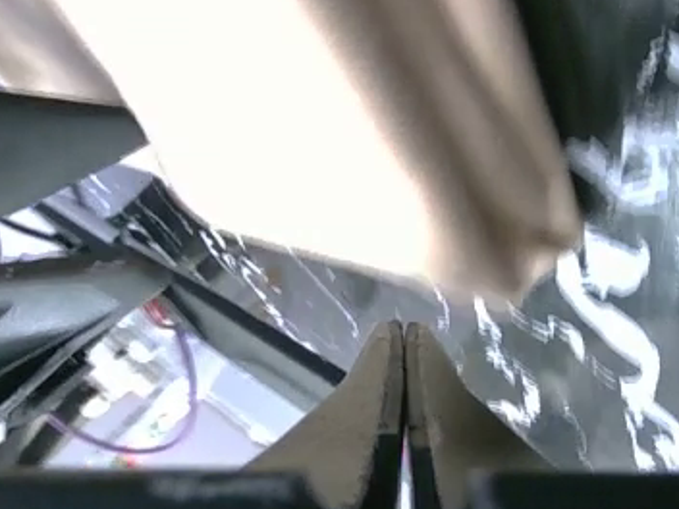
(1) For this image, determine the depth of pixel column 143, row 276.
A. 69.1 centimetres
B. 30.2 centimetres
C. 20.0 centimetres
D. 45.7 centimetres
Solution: C.
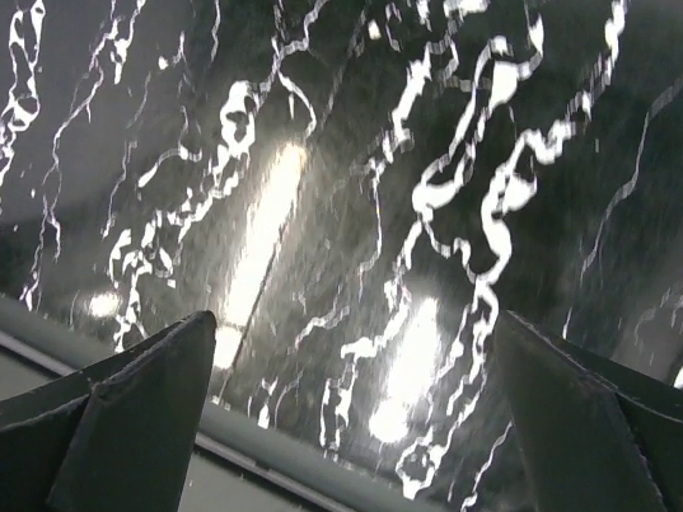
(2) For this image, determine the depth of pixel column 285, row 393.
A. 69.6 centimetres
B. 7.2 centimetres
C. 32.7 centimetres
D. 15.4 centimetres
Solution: C.
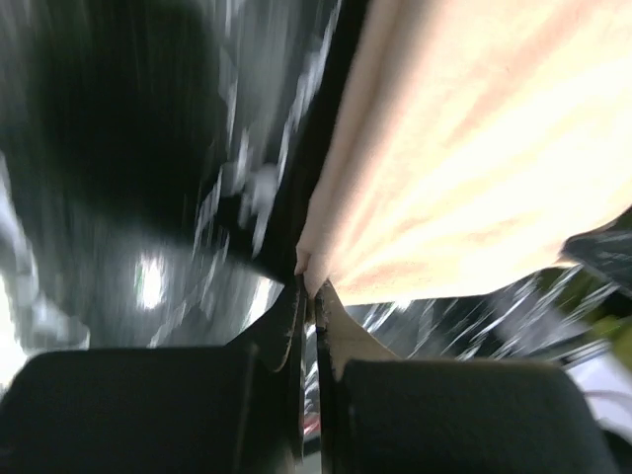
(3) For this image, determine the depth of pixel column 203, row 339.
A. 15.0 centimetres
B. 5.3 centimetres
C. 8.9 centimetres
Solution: A.
